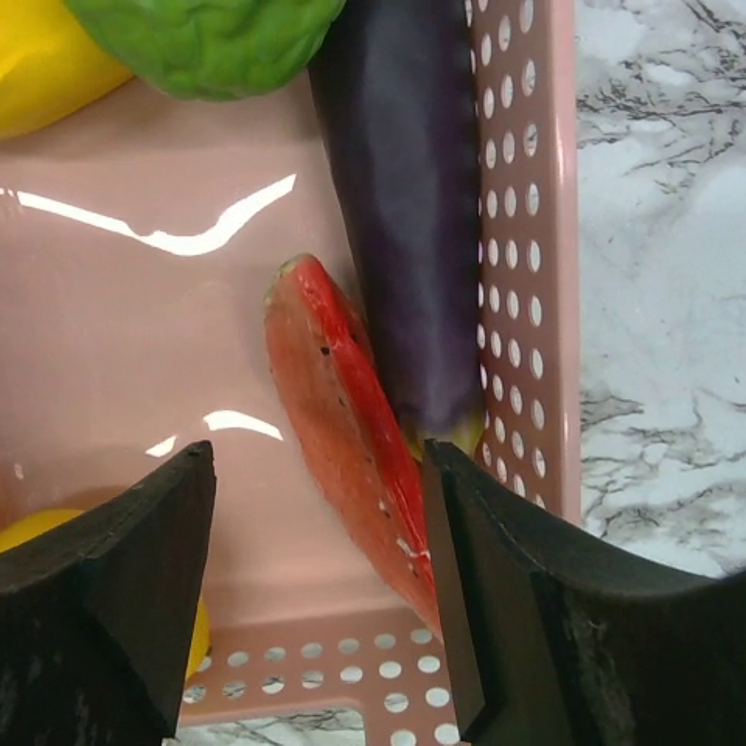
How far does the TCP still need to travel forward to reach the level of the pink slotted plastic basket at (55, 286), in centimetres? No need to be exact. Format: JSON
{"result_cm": 9}

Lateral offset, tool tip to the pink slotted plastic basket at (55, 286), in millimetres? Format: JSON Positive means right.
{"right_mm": -101}

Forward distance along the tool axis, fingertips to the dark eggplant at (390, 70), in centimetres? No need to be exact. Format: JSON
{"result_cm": 10}

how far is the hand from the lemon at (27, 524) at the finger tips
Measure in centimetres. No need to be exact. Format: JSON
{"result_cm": 12}

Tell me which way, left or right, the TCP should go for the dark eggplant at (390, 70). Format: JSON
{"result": "right"}

